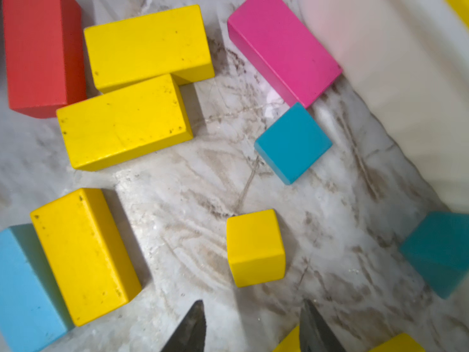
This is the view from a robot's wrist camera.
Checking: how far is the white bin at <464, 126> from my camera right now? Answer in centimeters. 7.7 centimeters
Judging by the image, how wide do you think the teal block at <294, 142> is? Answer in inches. 1.2 inches
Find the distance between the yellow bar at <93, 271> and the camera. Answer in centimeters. 10.7 centimeters
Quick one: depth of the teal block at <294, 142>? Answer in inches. 4.3 inches
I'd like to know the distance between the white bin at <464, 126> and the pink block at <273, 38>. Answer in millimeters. 91 millimeters
